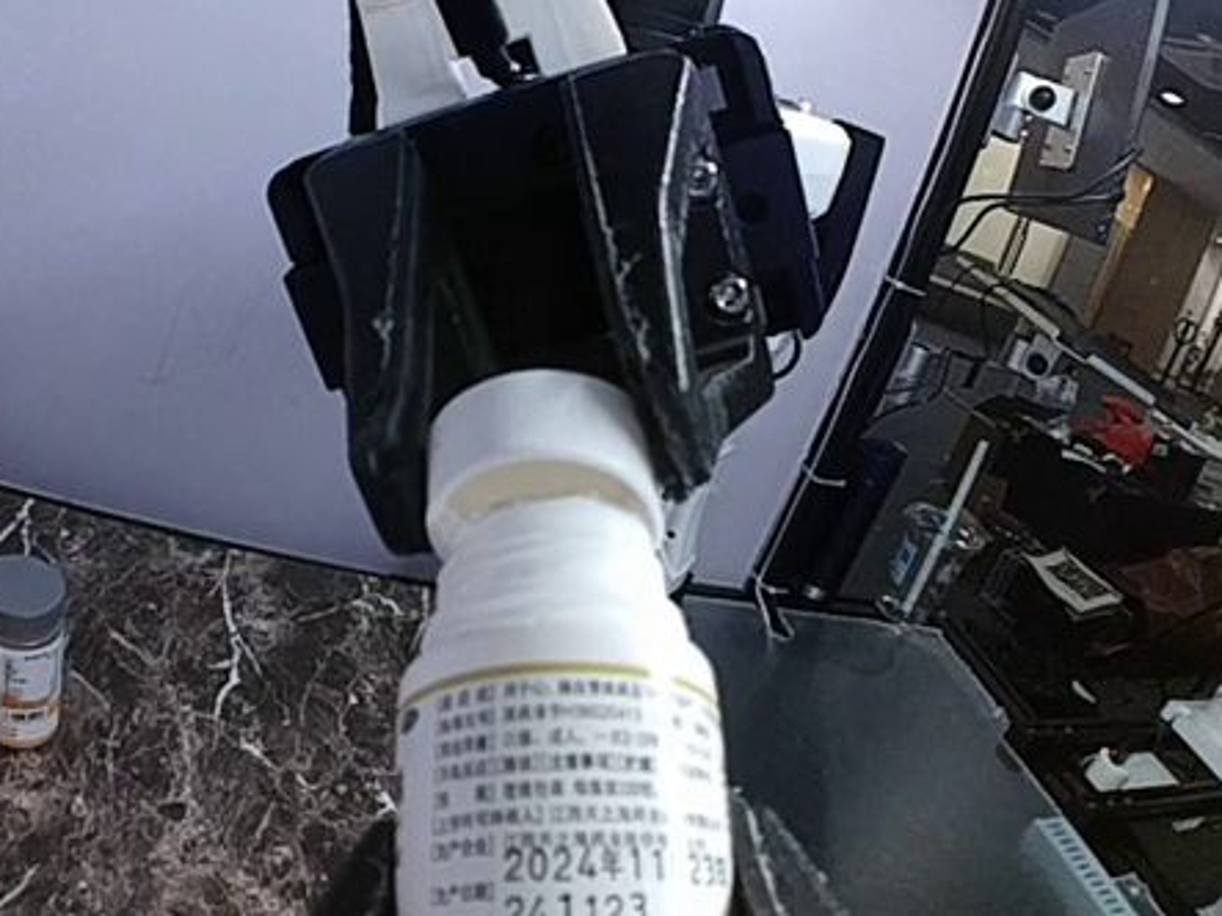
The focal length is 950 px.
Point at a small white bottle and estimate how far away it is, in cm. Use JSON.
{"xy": [566, 875], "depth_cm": 6.8}
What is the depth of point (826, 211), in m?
0.503
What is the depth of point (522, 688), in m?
0.079
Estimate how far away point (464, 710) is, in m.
0.079
